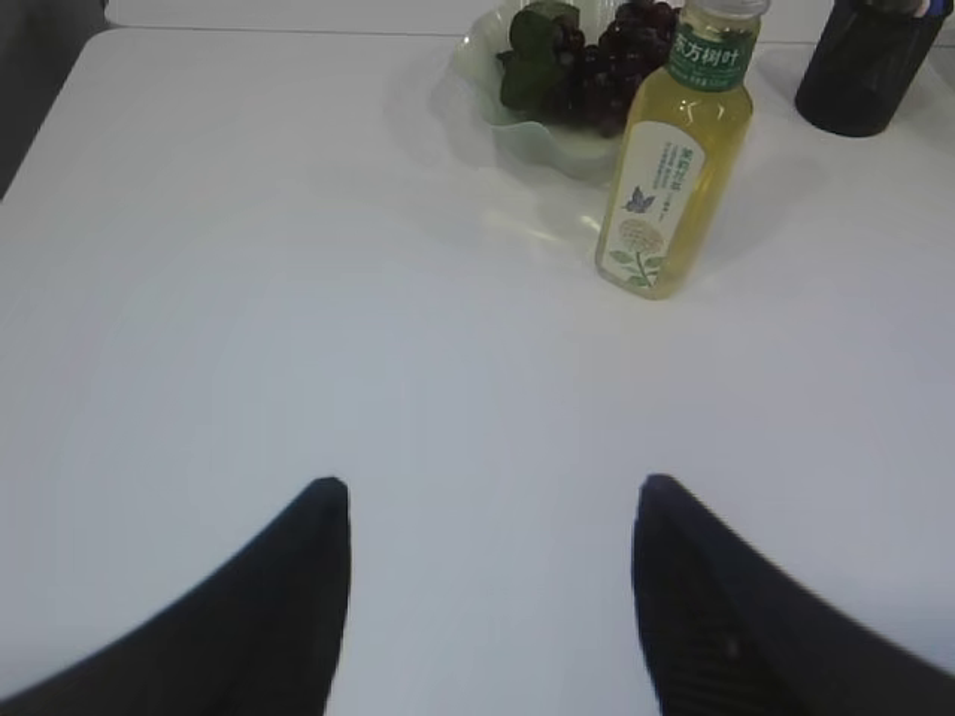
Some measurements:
### In gripper-forward terms, how far away is the bottle at column 688, row 123 from the tips?
The bottle at column 688, row 123: 28.8 cm.

### How far must the end effector travel sideways and vertically to aim directly at the bottle at column 688, row 123?
About 10.3 cm to the right and 3.8 cm up.

